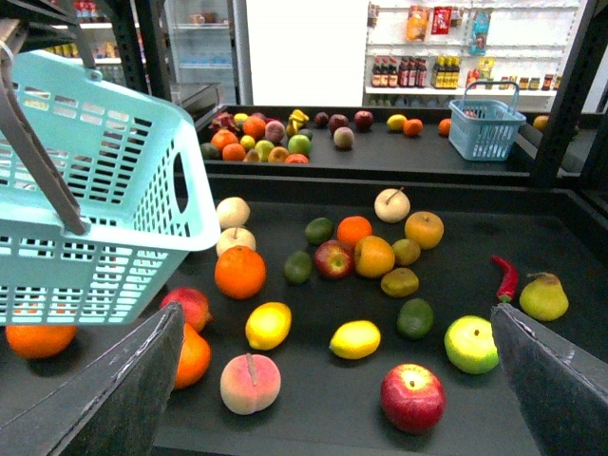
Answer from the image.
A tool is carried from the red chili at [506, 277] straight over to the bright yellow lemon. Does it head right or left in the picture?
left
To bring the green apple at [470, 344] to the middle of the view, should the image content be dragged right or left?
left
Counting objects from the left edge of the photo, would the bright yellow lemon be counted before the red chili at [506, 277]?
yes
